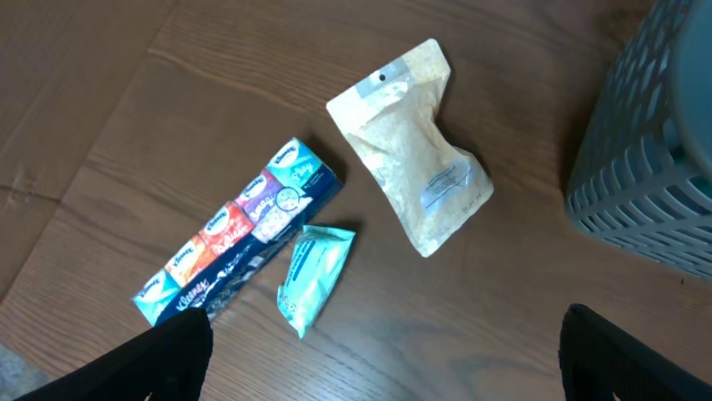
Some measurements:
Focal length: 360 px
Query: If the arm picks up objects in order from the left of the image to the right, which does it grab first, the colourful tissue pack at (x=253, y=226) or the beige pouch?
[1] the colourful tissue pack [2] the beige pouch
Result: 1
Query: Someone behind the camera is looking at the beige pouch. Which way should they turn their head to see the teal packet at (x=323, y=245), left or right?
[1] right [2] left
Result: 2
Query: From the camera's view, if a tape measure were pulled out from the gripper to reach the colourful tissue pack, which way would it extend, right or left?
[1] right [2] left
Result: 2
